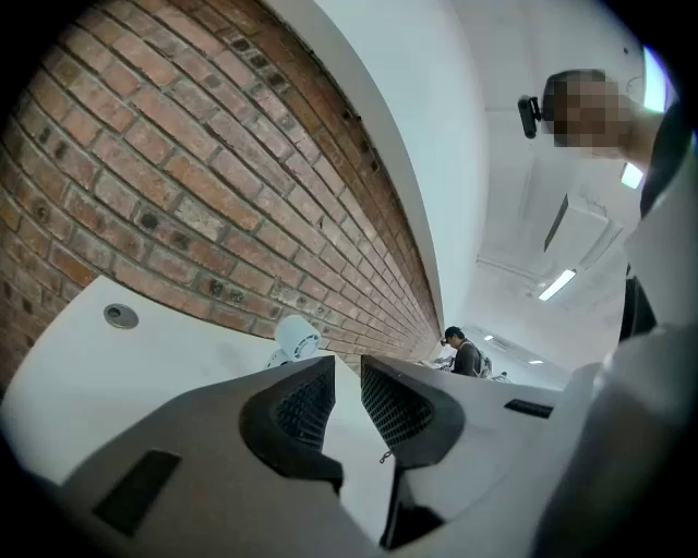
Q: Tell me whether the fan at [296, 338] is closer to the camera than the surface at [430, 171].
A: Yes.
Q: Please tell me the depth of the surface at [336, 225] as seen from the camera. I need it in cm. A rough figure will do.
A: ~50 cm.
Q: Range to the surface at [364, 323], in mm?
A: ~834 mm.
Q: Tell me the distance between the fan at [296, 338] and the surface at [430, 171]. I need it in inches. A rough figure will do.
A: ~26 in.
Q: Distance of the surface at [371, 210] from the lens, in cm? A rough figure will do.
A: ~59 cm.
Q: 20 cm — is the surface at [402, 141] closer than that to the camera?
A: No.
